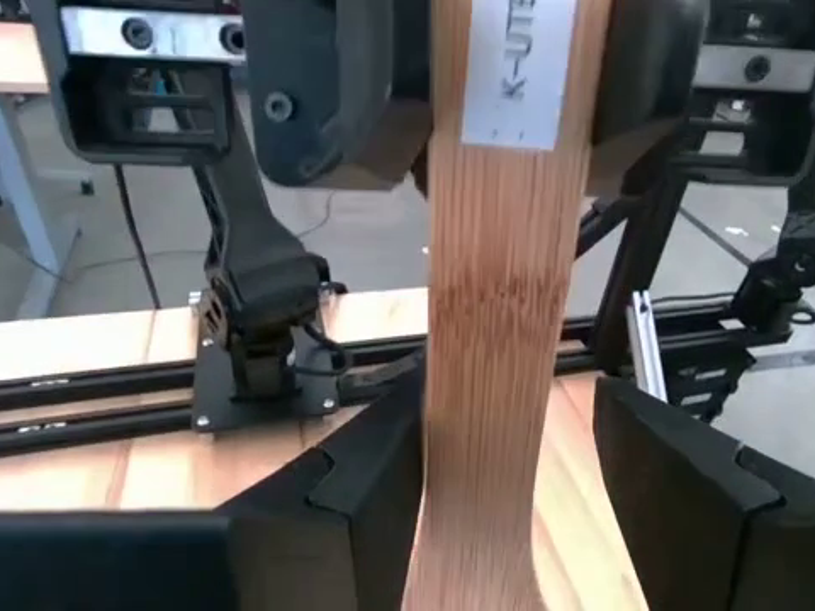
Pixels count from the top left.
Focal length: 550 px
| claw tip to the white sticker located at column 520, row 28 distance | 2.7 in |
